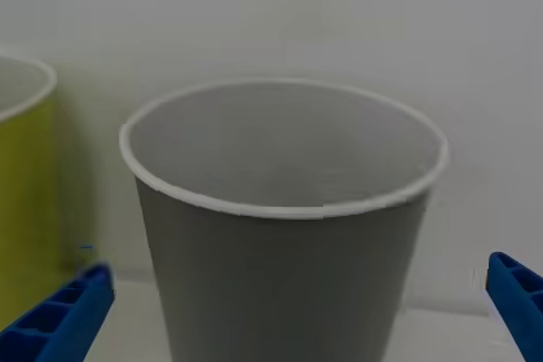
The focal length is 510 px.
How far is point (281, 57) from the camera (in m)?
0.418
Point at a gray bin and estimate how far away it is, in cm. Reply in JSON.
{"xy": [282, 317], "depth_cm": 27.8}
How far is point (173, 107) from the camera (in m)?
0.374
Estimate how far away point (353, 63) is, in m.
0.415
